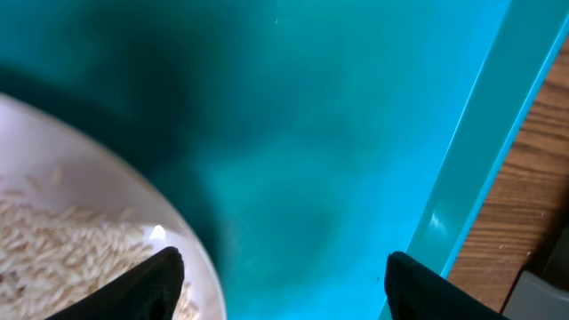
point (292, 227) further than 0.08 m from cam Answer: Yes
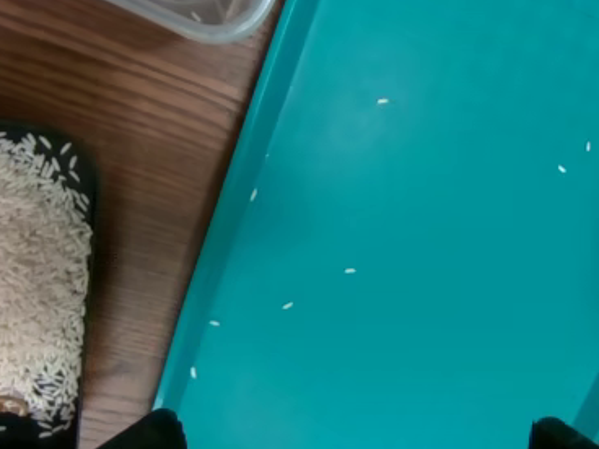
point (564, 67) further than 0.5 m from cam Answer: No
